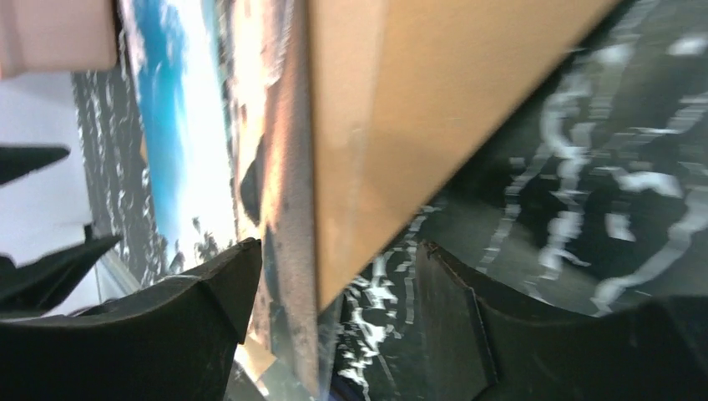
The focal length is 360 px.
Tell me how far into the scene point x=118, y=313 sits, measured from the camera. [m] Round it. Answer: About 0.07 metres.
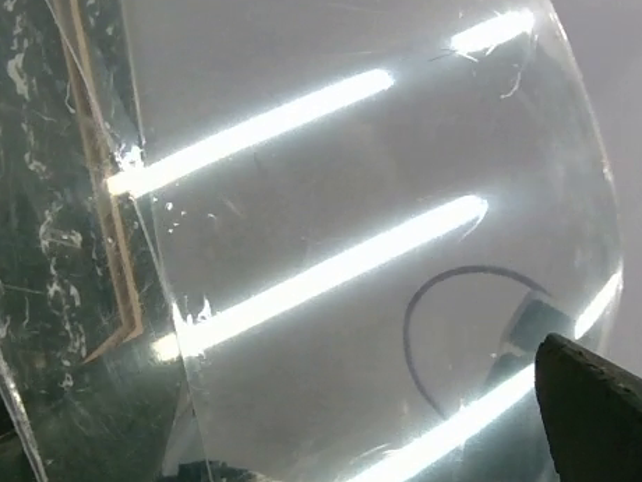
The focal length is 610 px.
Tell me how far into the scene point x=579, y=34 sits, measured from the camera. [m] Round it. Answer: About 0.77 metres.
